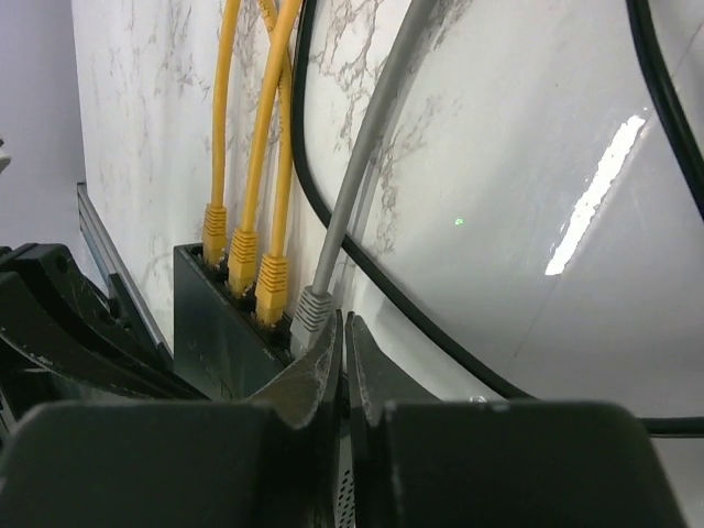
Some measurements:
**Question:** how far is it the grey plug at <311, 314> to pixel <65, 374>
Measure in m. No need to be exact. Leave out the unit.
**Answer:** 0.11

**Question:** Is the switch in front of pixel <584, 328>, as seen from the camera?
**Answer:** no

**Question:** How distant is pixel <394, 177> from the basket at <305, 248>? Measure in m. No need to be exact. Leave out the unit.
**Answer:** not visible

